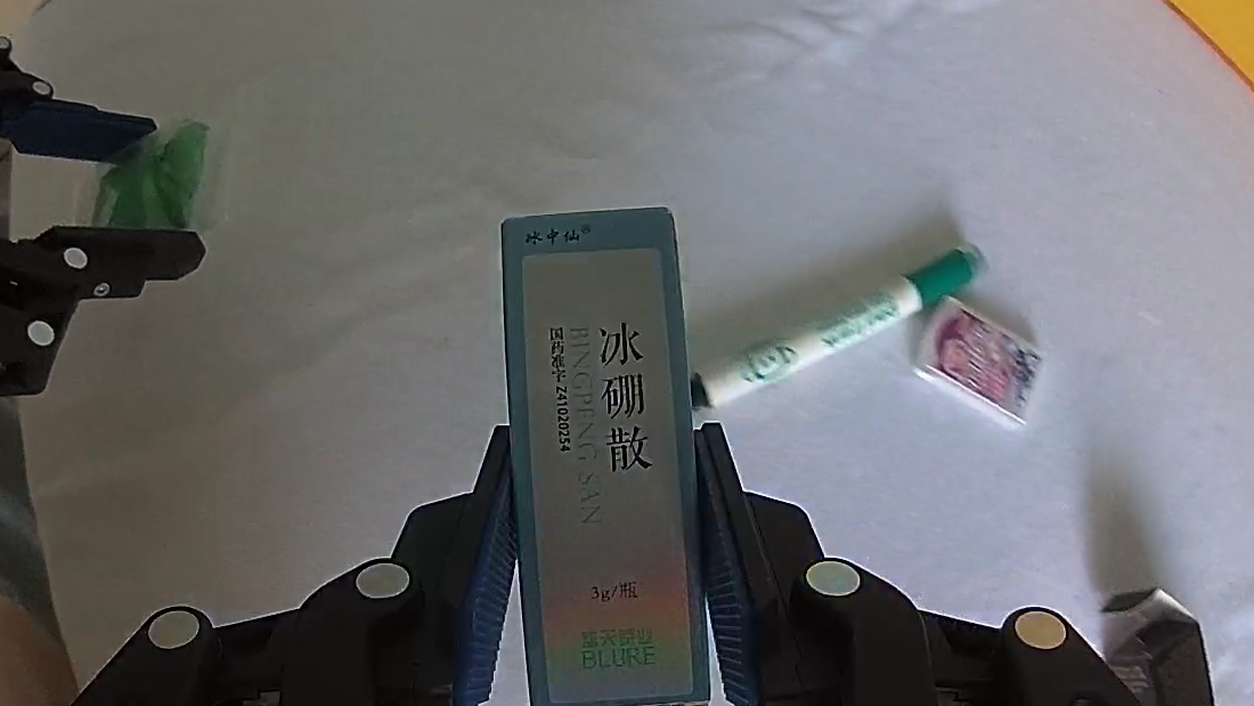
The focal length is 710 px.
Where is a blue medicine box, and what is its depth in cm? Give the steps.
Position in the image: (607, 444)
Edges: (512, 469), (694, 456)
Apparent span = sqrt((694 - 512)^2 + (469 - 456)^2) = 182 px
Real span ≈ 2.9 cm
Distance from the camera = focal length * real span / apparent span = 710 * 2.9 / 182 = 11.3 cm
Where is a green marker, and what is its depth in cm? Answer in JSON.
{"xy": [836, 324], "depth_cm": 22.3}
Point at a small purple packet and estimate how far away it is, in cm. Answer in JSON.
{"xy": [978, 357], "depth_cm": 21.5}
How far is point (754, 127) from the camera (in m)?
0.269
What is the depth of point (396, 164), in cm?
27.7
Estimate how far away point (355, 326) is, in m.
0.247
